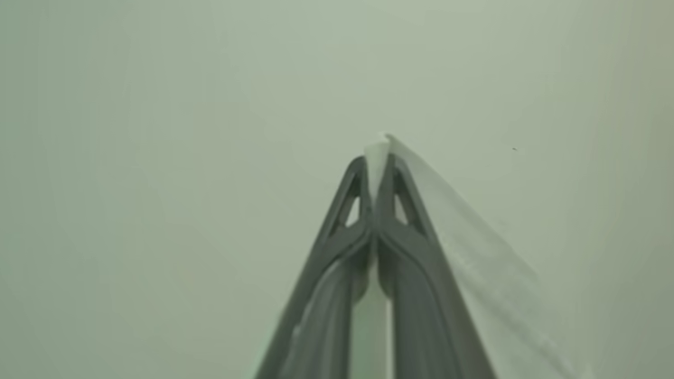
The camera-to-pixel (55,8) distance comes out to 349 millimetres.
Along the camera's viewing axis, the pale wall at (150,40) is 369 millimetres out.
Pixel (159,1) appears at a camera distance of 378 millimetres.
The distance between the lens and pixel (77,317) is 318 millimetres.
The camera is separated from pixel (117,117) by 349 millimetres.
